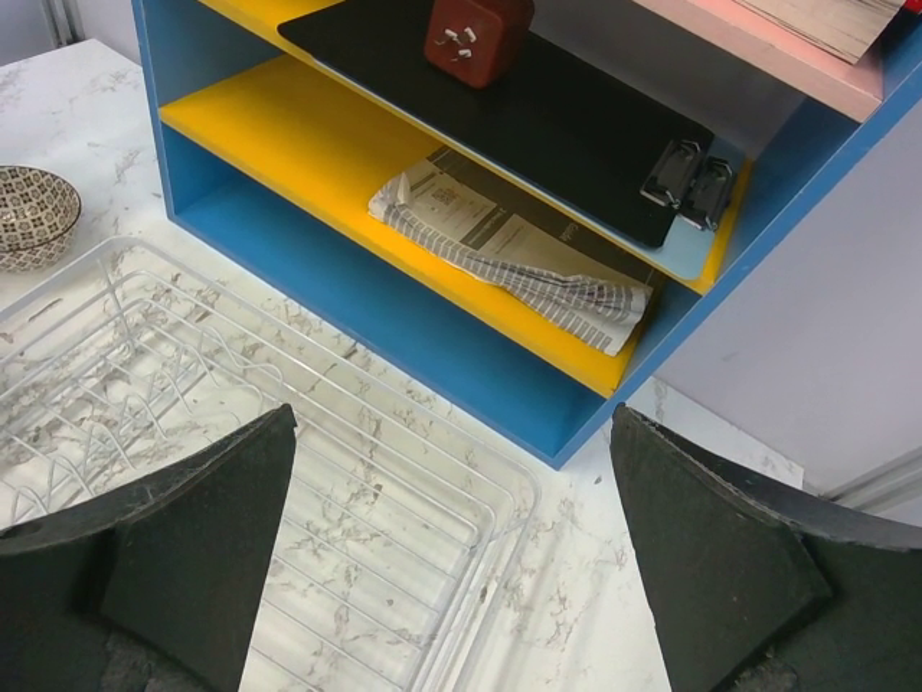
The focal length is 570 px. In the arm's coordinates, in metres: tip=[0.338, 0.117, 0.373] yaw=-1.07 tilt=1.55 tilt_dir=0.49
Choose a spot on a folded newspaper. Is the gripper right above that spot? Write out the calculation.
Folded newspaper: pixel (504, 245)
Going straight down, the gripper lands at: (323, 668)
Error right in the picture ≈ 0.103 m
Error up in the picture ≈ 0.317 m
Picture right, in the arm's axes = (cos(yaw), sin(yaw)) = (cos(-1.07), sin(-1.07)) = (0.480, -0.877)
Picture up, in the arm's axes = (-sin(yaw), cos(yaw)) = (0.877, 0.480)
Move = error right * picture right + error up * picture up = 0.103 * (0.480, -0.877) + 0.317 * (0.877, 0.480) = (0.327, 0.062) m
New position = tip + move = (0.338, 0.117) + (0.327, 0.062) = (0.665, 0.179) m
Length of the move = sqrt(0.327^2 + 0.062^2) = 0.333 m
Lined up (within 0.02 m)? 0.333 >= 0.02, so no
